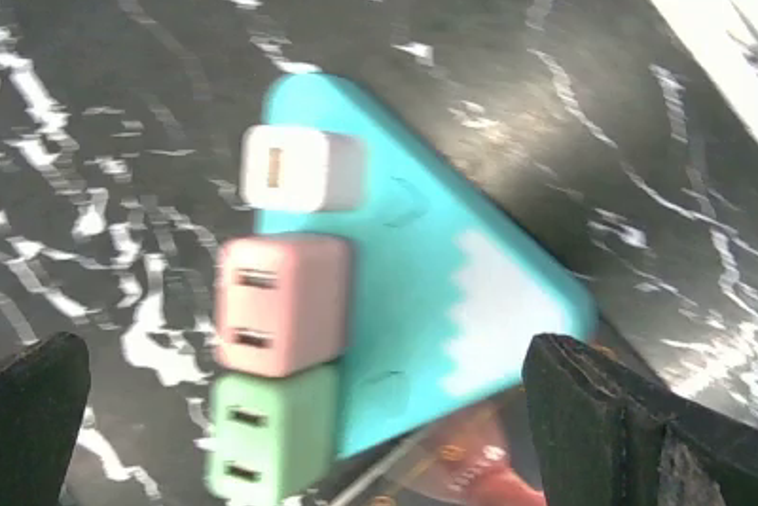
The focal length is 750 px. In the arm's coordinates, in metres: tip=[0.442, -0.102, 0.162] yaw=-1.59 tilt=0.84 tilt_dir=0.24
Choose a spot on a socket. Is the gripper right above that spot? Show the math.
Socket: at (461, 275)
Where the gripper would land: (399, 290)
Gap right in the picture ≈ 0.021 m
Gap up in the picture ≈ 0.006 m
Picture right, in the arm's axes = (cos(yaw), sin(yaw)) = (cos(-1.59), sin(-1.59)) = (-0.019, -1.000)
Picture up, in the arm's axes = (-sin(yaw), cos(yaw)) = (1.000, -0.019)
Move = gap right · picture right + gap up · picture up = 0.021 · (-0.019, -1.000) + 0.006 · (1.000, -0.019) = (0.006, -0.021) m
Goal = tip + move = (0.442, -0.102) + (0.006, -0.021) = (0.448, -0.123) m
Length of the move = √(0.006² + (-0.021)²) = 0.022 m
Lined up (within 0.02 m)? 0.022 ≥ 0.02, so no
